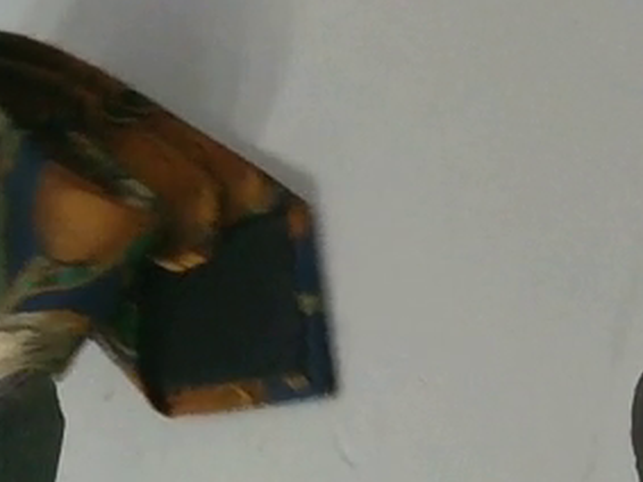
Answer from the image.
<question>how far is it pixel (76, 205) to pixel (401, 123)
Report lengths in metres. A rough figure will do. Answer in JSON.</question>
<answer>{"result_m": 0.09}</answer>
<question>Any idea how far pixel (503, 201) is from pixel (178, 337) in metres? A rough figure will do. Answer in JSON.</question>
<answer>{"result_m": 0.11}</answer>
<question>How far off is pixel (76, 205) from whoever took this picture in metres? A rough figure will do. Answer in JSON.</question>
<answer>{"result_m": 0.26}</answer>
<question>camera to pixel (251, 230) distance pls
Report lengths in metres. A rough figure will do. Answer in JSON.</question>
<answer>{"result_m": 0.29}</answer>
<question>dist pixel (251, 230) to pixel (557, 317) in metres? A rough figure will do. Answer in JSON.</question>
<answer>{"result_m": 0.09}</answer>
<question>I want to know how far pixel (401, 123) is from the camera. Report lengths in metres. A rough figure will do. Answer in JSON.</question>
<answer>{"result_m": 0.28}</answer>
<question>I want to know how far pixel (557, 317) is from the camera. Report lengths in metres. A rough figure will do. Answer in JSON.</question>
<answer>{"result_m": 0.26}</answer>
